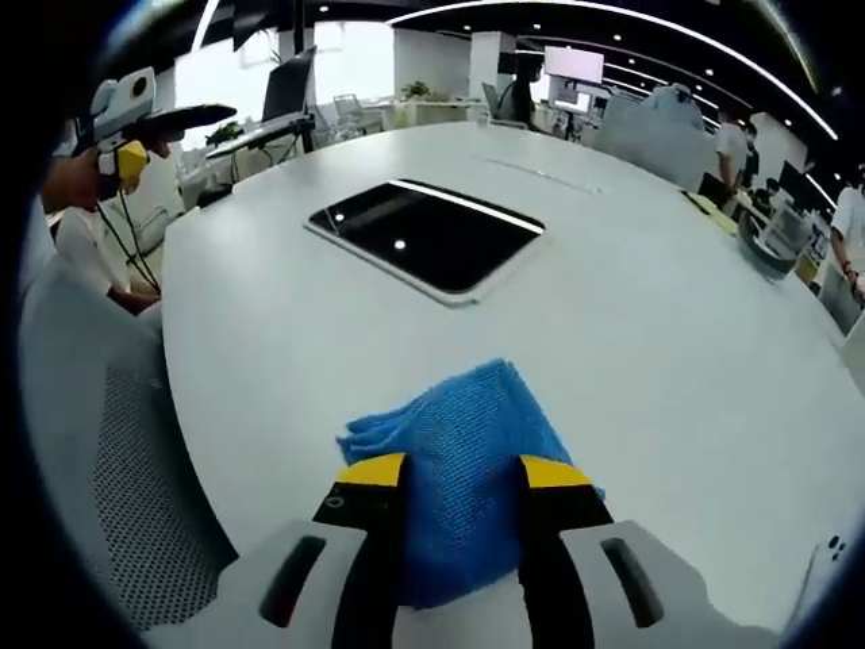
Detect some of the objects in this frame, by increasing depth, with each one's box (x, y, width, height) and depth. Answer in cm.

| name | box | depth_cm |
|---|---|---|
| gray mesh chair | [481, 82, 19, 37] | 170.1 |
| gray mesh chair | [334, 95, 50, 40] | 299.0 |
| green potted plant | [401, 81, 30, 19] | 299.4 |

